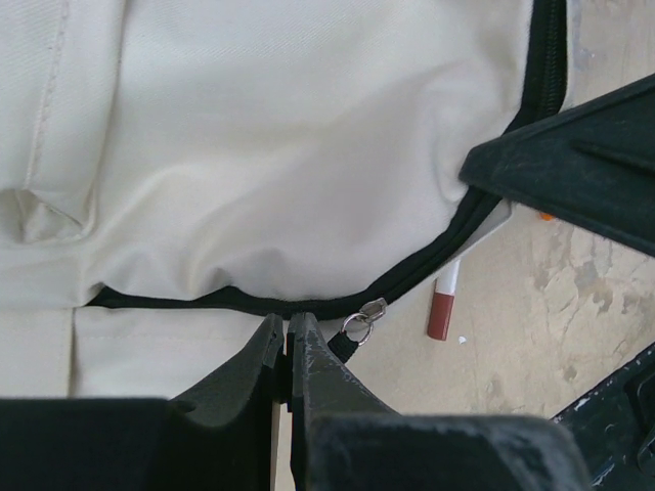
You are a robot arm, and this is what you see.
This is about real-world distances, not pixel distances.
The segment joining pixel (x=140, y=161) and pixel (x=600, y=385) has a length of 37 cm.
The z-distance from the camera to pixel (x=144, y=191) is 18 cm.
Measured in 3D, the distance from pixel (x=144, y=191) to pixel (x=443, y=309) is 20 cm.
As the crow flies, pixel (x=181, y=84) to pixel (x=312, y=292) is 9 cm.
